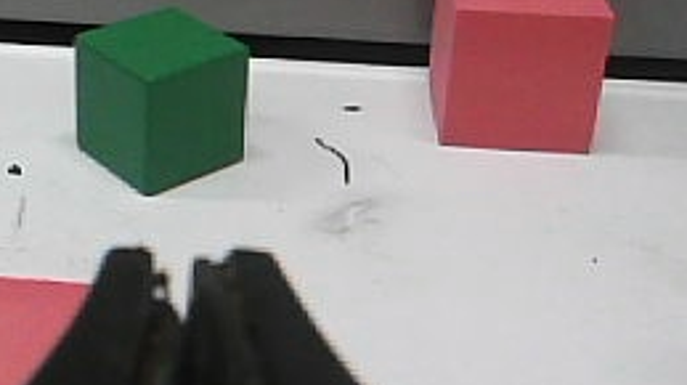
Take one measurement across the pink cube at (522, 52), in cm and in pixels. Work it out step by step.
Real span: about 6.5 cm
Opposite edges: (434, 47), (606, 57)
Span in pixels = sqrt((606 - 434)^2 + (57 - 47)^2) = 172 px
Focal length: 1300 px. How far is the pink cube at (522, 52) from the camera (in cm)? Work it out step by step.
Depth = focal length * real span / span in pixels = 1300 * 6.5 / 172 = 49.1 cm
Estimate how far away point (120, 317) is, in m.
0.11
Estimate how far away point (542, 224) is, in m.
0.47
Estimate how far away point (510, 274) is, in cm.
44.3
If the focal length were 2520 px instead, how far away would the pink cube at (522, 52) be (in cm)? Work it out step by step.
Depth = focal length * real span / span in pixels = 2520 * 6.5 / 172 = 95.2 cm
